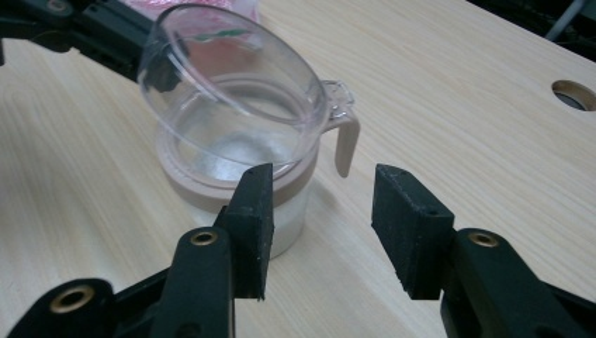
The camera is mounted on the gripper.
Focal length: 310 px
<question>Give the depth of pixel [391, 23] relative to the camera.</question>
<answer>Seen from the camera, pixel [391, 23] lies at a depth of 15.2 inches.</answer>
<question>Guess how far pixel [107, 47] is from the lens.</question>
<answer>The camera depth at pixel [107, 47] is 5.2 inches.</answer>
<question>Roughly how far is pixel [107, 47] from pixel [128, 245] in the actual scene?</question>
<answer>A string stretched from pixel [107, 47] to pixel [128, 245] would measure 5.2 inches.</answer>
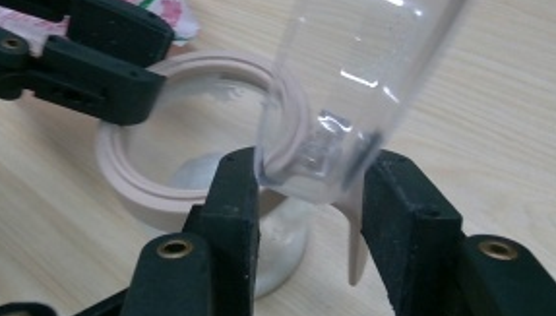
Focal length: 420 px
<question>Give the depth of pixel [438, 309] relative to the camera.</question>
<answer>Seen from the camera, pixel [438, 309] lies at a depth of 3.0 inches.</answer>
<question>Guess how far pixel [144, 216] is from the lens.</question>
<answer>The camera depth at pixel [144, 216] is 5.6 inches.</answer>
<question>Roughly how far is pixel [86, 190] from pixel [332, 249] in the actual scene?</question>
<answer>A string stretched from pixel [86, 190] to pixel [332, 249] would measure 5.9 inches.</answer>
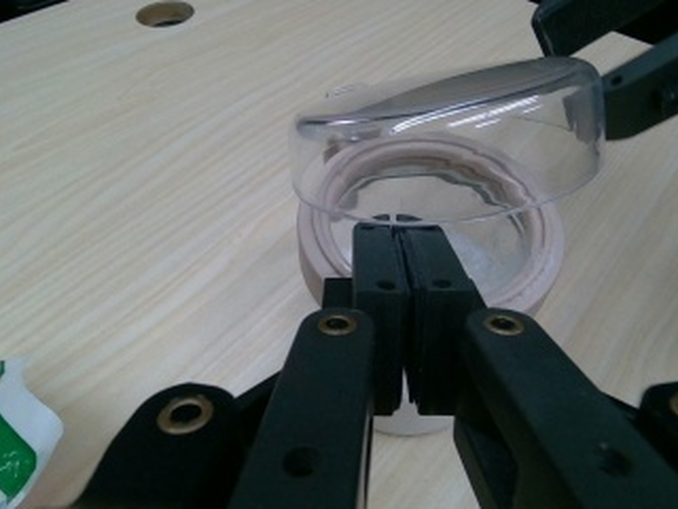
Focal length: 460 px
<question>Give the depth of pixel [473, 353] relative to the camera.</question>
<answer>Seen from the camera, pixel [473, 353] lies at a depth of 2.7 inches.</answer>
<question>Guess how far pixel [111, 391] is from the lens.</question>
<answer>The camera depth at pixel [111, 391] is 8.0 inches.</answer>
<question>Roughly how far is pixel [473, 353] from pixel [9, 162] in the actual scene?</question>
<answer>A string stretched from pixel [473, 353] to pixel [9, 162] would measure 12.7 inches.</answer>
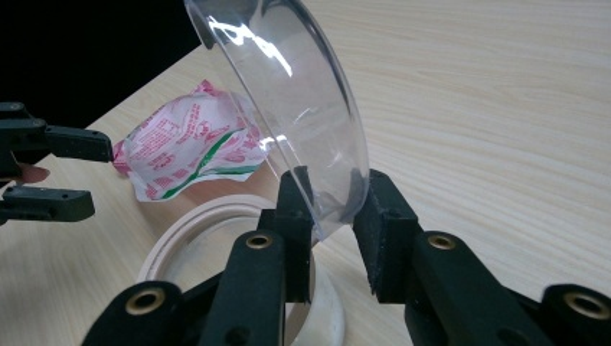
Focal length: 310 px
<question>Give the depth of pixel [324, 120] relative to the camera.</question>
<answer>Seen from the camera, pixel [324, 120] lies at a depth of 3.0 inches.</answer>
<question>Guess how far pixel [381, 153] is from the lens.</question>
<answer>The camera depth at pixel [381, 153] is 10.6 inches.</answer>
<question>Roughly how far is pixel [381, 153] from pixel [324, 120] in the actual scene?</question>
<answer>A string stretched from pixel [381, 153] to pixel [324, 120] would measure 8.0 inches.</answer>
